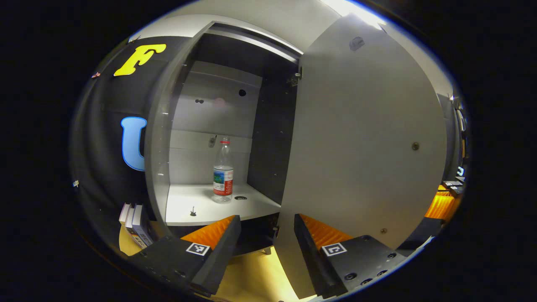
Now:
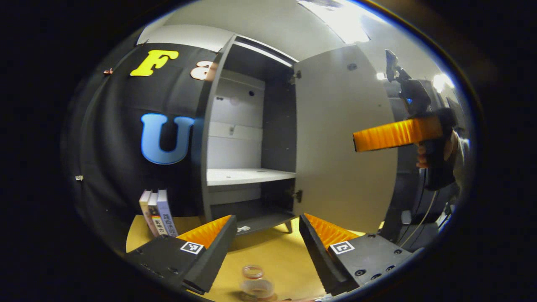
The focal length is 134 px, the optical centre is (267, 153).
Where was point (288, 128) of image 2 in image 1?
[279, 147]
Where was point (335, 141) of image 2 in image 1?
[335, 188]
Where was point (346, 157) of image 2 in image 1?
[343, 214]
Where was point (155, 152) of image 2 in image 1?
[135, 158]
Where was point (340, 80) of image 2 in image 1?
[364, 91]
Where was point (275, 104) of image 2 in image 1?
[268, 110]
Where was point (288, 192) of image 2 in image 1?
[269, 222]
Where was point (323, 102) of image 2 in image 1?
[332, 124]
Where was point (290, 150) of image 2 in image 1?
[277, 176]
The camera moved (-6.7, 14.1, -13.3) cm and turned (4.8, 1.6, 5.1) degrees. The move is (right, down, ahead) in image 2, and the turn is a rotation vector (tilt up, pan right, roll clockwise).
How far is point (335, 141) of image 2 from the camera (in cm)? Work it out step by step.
Same point in image 1: (335, 188)
Lens distortion: too large to triangulate
Estimated depth ≈ 39.1 cm
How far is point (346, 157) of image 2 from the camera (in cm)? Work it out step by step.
Same point in image 1: (343, 214)
Lens distortion: too large to triangulate
Estimated depth ≈ 35.8 cm
